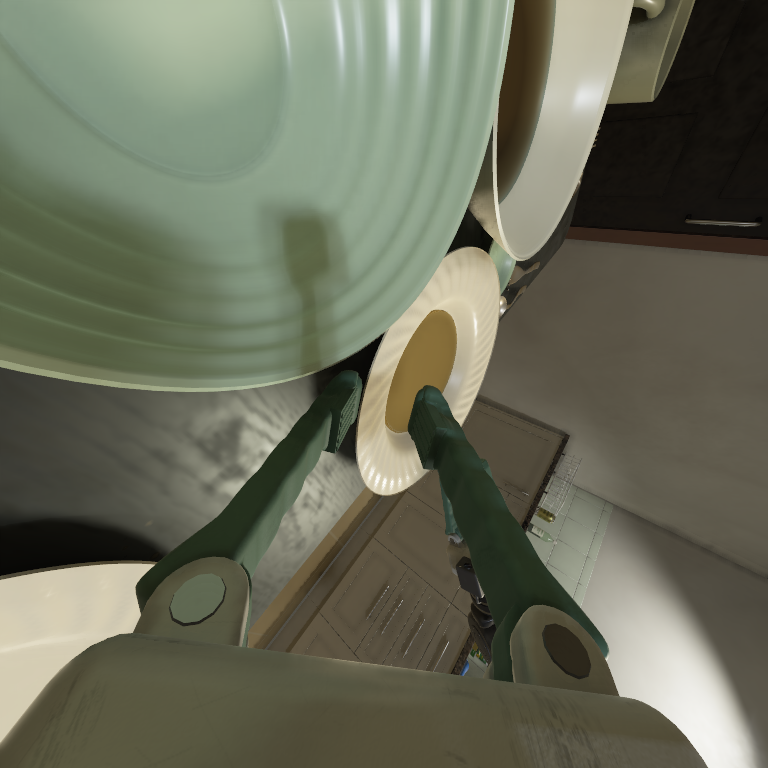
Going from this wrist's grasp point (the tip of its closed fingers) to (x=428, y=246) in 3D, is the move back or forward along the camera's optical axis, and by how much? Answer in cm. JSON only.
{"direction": "back", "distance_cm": 3.8}

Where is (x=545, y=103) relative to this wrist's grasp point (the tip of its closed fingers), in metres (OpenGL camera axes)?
(0.141, 0.259, -0.086)

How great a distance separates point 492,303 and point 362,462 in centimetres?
22.9

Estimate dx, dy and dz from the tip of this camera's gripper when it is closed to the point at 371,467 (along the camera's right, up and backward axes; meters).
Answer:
(-0.012, -0.059, -0.076)

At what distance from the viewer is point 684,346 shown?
1.379 metres

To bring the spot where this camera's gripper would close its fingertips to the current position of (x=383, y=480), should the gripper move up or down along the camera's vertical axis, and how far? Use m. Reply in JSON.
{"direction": "down", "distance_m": 0.079}

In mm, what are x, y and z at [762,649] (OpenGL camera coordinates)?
(2186, -1533, -1718)

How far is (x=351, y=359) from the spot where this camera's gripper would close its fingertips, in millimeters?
67

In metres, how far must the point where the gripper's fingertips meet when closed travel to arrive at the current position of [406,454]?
0.155

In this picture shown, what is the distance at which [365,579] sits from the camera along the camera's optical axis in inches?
71.49

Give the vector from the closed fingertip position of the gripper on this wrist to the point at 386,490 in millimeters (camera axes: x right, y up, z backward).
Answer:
(1, -93, -116)

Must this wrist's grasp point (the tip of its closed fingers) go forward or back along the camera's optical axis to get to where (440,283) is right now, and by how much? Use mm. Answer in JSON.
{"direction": "forward", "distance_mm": 57}

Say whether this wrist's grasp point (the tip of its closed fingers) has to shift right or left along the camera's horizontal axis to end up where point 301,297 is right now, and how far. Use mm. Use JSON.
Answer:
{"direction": "left", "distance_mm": 35}

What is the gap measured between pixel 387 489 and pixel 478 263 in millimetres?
230

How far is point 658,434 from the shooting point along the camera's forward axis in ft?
5.719

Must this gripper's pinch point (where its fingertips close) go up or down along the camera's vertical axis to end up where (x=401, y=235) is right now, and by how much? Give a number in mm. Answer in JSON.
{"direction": "up", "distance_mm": 82}

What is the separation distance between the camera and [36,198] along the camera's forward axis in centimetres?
7.5

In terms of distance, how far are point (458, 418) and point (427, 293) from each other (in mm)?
213

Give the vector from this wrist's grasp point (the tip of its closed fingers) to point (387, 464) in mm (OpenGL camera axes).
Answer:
(2, -64, -103)

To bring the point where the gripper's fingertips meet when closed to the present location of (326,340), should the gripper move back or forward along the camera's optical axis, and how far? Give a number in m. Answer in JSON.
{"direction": "back", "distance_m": 0.065}
